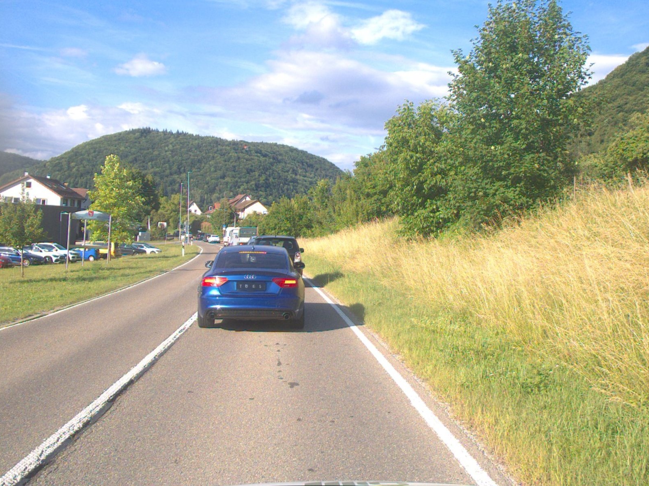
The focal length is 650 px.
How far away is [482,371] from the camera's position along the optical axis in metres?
6.99

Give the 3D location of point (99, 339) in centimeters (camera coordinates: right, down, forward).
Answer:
(-335, 138, 977)

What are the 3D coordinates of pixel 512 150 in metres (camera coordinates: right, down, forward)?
(5.80, -2.72, 20.24)

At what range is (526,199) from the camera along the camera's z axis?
20871 millimetres

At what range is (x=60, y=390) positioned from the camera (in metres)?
6.44

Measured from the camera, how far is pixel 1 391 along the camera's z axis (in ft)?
21.2

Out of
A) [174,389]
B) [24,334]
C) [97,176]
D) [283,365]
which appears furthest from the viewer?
[97,176]

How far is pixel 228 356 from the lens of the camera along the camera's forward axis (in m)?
8.57

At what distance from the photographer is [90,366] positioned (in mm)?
7785

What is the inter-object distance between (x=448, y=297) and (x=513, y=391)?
7196 millimetres

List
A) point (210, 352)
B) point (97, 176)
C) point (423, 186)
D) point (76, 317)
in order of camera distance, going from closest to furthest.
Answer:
point (210, 352)
point (76, 317)
point (423, 186)
point (97, 176)

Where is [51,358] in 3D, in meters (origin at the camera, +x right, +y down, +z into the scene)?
(-3.42, 1.38, 8.21)

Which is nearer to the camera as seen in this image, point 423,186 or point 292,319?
point 292,319

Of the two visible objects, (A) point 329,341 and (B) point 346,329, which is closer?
(A) point 329,341

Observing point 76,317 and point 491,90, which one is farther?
point 491,90

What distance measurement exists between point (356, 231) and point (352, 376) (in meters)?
34.7

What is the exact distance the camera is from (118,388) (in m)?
6.64

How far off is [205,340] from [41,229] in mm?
24912

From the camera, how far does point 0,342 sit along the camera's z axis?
30.4ft

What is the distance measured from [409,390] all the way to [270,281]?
4.12 meters

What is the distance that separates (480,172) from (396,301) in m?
9.44

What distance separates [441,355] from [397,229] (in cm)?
2854

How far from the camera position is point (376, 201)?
5783cm
